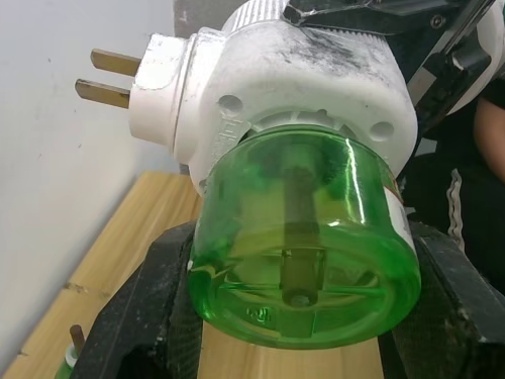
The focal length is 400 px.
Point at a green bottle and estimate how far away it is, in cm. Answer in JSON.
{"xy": [303, 264], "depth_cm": 6.5}
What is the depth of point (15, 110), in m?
0.305
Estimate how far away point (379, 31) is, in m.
0.100
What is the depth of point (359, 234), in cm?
6.2
